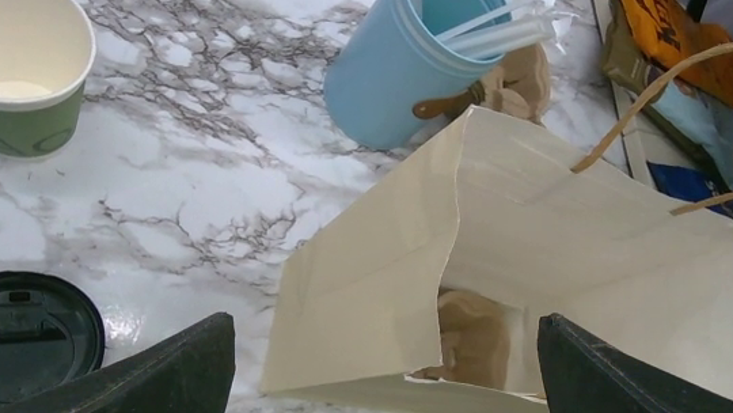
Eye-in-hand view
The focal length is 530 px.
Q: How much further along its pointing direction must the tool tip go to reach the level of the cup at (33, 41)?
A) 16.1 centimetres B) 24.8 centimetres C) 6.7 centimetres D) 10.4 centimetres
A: B)
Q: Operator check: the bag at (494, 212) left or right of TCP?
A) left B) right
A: B)
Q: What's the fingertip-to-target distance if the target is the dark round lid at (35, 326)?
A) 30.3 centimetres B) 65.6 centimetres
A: A)
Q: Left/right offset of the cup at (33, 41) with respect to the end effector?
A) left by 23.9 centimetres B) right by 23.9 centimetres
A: A)
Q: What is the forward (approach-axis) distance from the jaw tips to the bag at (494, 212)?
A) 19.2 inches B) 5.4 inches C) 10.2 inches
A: B)
